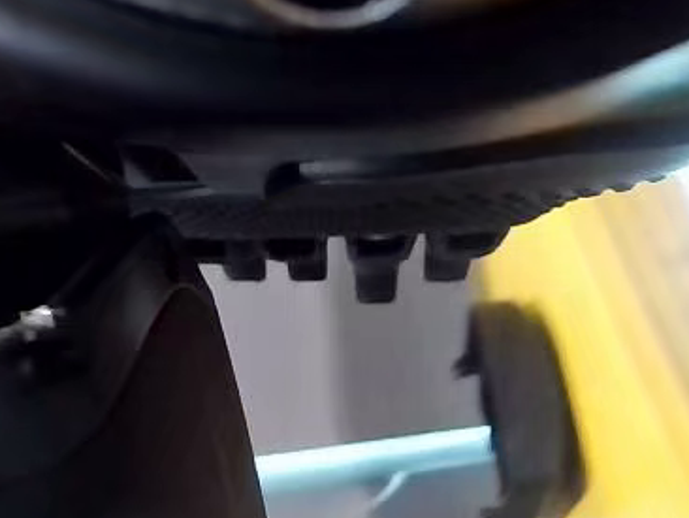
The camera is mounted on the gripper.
(1) 3 cm — is point (635, 32) closer than that to the camera? (yes/no)
Solution: no
(2) Estimate depth: point (405, 153).
Solution: 6.5 cm
(3) Along the viewing direction, how far away is point (567, 123)?
Solution: 6.3 cm
(4) farther from camera: point (480, 223) than point (221, 85)? (yes/no)
Solution: yes
(5) Based on this photo, what's the distance between point (221, 85) and point (405, 153)?
Solution: 2.1 cm
(6) Does the gap between the lens and point (202, 178) exceed 12 cm? (yes/no)
Solution: no
